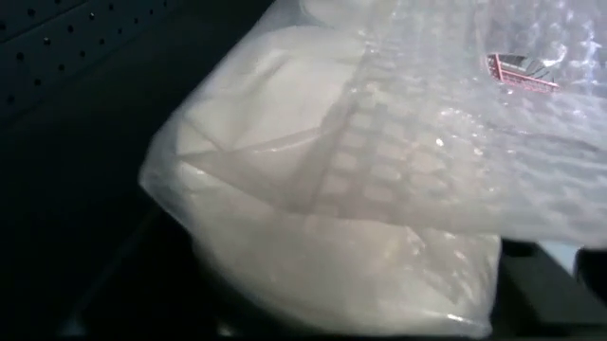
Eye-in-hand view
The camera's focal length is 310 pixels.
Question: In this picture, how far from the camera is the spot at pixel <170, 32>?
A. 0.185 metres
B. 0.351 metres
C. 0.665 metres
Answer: B

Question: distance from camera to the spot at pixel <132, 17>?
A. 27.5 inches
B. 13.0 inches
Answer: B

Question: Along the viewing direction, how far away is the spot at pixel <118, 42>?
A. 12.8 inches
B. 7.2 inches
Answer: A

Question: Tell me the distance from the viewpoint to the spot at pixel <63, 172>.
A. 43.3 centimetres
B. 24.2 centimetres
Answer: B

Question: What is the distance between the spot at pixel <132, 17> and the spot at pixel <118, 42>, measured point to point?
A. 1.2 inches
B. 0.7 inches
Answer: A

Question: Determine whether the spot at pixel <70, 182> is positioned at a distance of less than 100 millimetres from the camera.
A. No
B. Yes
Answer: A

